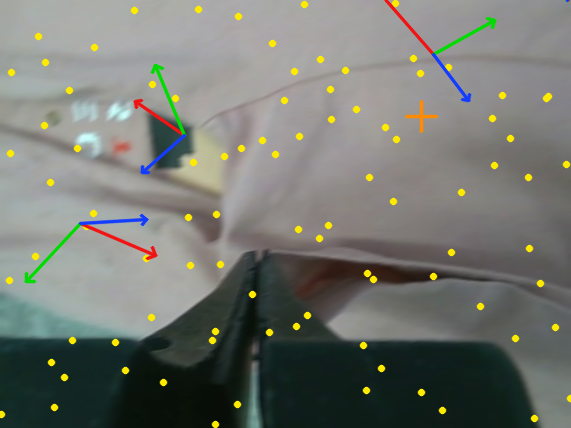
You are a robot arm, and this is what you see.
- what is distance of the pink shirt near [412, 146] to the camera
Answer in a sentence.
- The pink shirt near [412, 146] sits 17.0 cm from the camera.
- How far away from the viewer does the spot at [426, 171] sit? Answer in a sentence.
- As far as I can tell, the spot at [426, 171] is 17.0 cm from the camera.
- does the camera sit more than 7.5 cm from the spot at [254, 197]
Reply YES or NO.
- YES.
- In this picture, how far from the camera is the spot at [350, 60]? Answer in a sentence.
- From the viewpoint of this photo, the spot at [350, 60] is 17.2 cm away.
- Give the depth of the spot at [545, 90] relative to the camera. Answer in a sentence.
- From where the picture was taken, the spot at [545, 90] is about 16.0 cm away.
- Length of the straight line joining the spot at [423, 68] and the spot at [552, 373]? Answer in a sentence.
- The actual distance between the spot at [423, 68] and the spot at [552, 373] is close to 12.7 cm.
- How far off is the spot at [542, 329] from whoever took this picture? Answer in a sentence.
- From the lens, the spot at [542, 329] is about 16.6 cm away.
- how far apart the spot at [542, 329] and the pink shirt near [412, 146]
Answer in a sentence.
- A string stretched from the spot at [542, 329] to the pink shirt near [412, 146] would measure 8.4 cm.
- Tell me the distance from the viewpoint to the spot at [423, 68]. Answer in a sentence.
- The camera is separated from the spot at [423, 68] by 16.5 cm.
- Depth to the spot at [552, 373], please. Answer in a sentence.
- The depth of the spot at [552, 373] is 16.9 cm.
